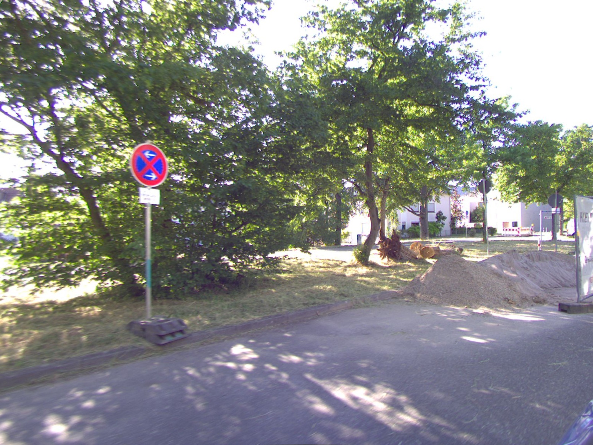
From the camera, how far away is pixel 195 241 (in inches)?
333

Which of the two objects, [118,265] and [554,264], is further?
[554,264]

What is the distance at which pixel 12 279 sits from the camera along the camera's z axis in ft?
22.4

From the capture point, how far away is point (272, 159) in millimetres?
8474

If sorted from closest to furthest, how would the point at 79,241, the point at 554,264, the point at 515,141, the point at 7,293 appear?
1. the point at 79,241
2. the point at 7,293
3. the point at 554,264
4. the point at 515,141

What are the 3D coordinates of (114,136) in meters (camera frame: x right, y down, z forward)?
(-3.58, -1.63, 7.34)

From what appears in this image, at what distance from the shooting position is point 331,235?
2873 cm

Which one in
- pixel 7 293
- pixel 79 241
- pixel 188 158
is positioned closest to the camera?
pixel 188 158

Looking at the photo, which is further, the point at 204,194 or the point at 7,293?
the point at 7,293

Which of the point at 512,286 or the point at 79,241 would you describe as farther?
the point at 79,241

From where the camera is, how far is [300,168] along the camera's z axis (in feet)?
31.0

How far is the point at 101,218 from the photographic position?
850cm

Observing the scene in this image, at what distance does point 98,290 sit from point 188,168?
3606 mm

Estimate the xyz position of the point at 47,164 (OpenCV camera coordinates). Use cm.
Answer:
(-454, -102, 686)

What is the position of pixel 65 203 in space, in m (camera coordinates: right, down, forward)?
(-5.24, -0.41, 8.51)

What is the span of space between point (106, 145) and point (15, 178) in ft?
7.41

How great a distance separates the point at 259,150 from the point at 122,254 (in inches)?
149

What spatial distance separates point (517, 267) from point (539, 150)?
21936 mm

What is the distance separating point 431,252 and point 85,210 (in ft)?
38.4

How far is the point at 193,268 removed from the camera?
24.8ft

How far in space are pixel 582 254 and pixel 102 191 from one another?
9462 millimetres

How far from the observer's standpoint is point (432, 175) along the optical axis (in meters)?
14.2

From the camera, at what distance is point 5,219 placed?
7.97 m
